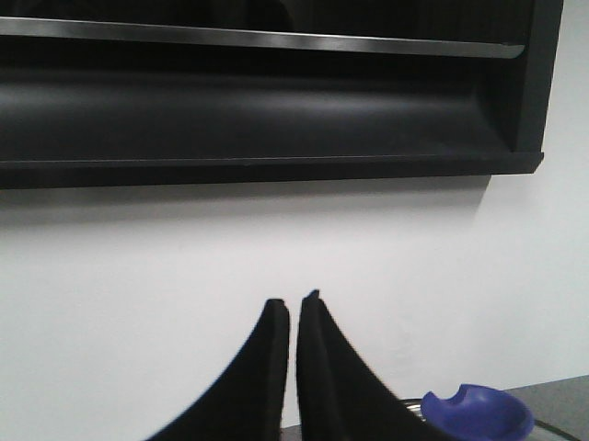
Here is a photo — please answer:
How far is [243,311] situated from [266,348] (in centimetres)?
44.0

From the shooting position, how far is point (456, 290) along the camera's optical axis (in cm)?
57.0

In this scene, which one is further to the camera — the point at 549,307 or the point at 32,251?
the point at 549,307

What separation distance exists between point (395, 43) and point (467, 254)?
27.9 cm

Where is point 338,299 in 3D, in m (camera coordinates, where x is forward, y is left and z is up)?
(0.534, -0.051, -0.114)

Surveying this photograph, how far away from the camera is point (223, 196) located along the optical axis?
48.2 cm

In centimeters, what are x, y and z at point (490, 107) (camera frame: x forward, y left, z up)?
(51.5, -22.1, 10.6)

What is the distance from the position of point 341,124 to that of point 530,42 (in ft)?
0.705

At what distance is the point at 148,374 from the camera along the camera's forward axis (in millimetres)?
495

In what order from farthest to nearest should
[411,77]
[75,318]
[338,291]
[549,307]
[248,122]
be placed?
[549,307] > [338,291] > [411,77] > [75,318] > [248,122]

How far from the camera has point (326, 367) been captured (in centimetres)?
7.4

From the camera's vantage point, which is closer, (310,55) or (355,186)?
(310,55)

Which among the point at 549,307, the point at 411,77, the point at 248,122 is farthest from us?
the point at 549,307

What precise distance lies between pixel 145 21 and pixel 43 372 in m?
0.361

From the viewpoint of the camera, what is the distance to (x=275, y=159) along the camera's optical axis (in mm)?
419

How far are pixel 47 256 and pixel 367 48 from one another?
37.1cm

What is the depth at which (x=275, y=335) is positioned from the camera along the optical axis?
0.088 meters

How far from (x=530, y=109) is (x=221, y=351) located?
1.403 feet

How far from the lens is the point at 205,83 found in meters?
0.434

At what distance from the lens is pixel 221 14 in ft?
1.357

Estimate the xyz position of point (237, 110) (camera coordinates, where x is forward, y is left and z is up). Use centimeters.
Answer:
(43.5, 5.5, 8.8)

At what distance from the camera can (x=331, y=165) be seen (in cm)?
43.3

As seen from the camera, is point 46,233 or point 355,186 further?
point 355,186
